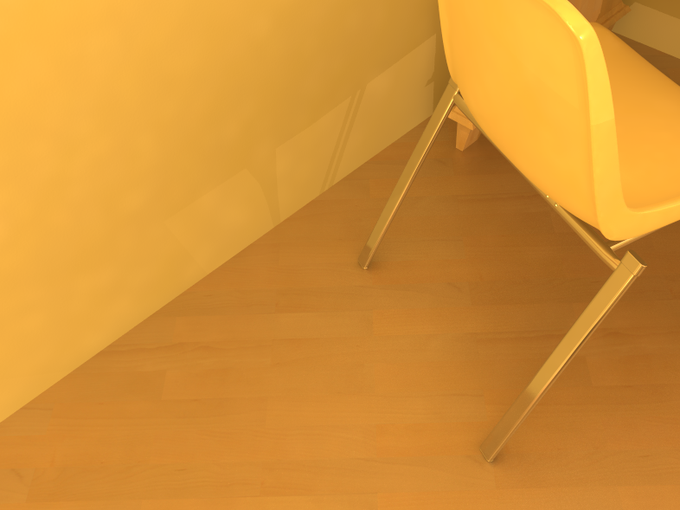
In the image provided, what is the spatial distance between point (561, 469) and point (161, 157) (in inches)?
34.8

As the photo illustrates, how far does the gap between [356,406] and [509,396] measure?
281mm

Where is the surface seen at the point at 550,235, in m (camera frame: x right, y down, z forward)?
(0.46, -0.04, 1.65)

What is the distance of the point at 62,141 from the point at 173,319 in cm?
47

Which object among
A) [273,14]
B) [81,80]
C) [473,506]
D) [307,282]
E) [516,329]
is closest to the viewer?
[81,80]

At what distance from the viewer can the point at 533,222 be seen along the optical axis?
1681 mm

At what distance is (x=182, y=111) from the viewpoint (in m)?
1.36

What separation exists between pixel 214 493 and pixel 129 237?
0.48 m

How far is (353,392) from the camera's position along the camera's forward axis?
1422 mm

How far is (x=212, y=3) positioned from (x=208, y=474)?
2.62ft

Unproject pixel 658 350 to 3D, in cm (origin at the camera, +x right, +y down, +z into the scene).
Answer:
(60, 18, 144)

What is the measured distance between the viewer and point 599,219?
104 centimetres

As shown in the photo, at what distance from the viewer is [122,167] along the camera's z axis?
4.36 feet

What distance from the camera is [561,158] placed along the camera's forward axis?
3.37 ft

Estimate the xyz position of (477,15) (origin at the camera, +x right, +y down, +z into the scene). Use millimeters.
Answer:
(187, -324, 1035)

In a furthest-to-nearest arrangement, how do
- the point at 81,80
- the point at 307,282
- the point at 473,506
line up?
the point at 307,282, the point at 473,506, the point at 81,80

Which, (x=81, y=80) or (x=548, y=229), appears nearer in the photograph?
(x=81, y=80)

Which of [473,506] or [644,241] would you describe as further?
[644,241]

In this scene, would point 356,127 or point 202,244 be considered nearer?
point 202,244

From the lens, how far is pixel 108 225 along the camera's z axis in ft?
4.50

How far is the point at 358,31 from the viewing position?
159cm

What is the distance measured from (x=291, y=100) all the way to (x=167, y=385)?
2.00ft

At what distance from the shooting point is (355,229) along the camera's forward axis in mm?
1704
